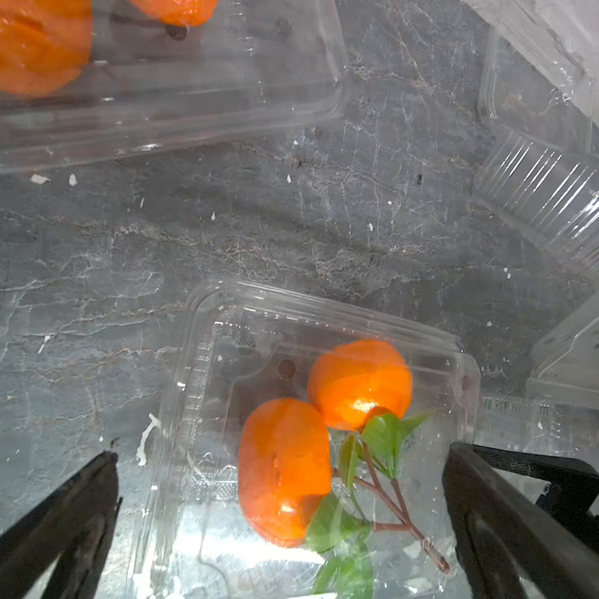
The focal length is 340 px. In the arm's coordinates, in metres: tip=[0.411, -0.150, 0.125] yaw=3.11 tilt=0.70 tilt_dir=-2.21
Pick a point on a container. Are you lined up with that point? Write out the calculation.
Container: at (260, 331)
Spot straight below the gripper: (201, 396)
Offset right in the image: about 0.036 m
Offset up in the image: about 0.034 m
Image right, in the arm's axes = (cos(yaw), sin(yaw)) = (cos(3.11), sin(3.11)) = (-1.000, 0.032)
Image up, in the arm's axes = (-sin(yaw), cos(yaw)) = (-0.032, -1.000)
Move = offset right * image right + offset up * image up = 0.036 * (-1.000, 0.032) + 0.034 * (-0.032, -1.000) = (-0.037, -0.033) m
New position = tip + move = (0.411, -0.150) + (-0.037, -0.033) = (0.374, -0.183) m
Length of the move = sqrt((-0.037)^2 + (-0.033)^2) = 0.050 m
Lined up (within 0.02 m)? 0.050 >= 0.02, so no
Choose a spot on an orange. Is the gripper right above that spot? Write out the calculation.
Orange: at (283, 446)
Spot straight below the gripper: (201, 396)
Offset right in the image: about 0.031 m
Offset up in the image: about -0.016 m
Image right, in the arm's axes = (cos(yaw), sin(yaw)) = (cos(3.11), sin(3.11)) = (-1.000, 0.032)
Image up, in the arm's axes = (-sin(yaw), cos(yaw)) = (-0.032, -1.000)
Move = offset right * image right + offset up * image up = 0.031 * (-1.000, 0.032) + (-0.016) * (-0.032, -1.000) = (-0.030, 0.017) m
New position = tip + move = (0.411, -0.150) + (-0.030, 0.017) = (0.381, -0.133) m
Length of the move = sqrt((-0.030)^2 + 0.017^2) = 0.034 m
Lined up (within 0.02 m)? 0.034 >= 0.02, so no
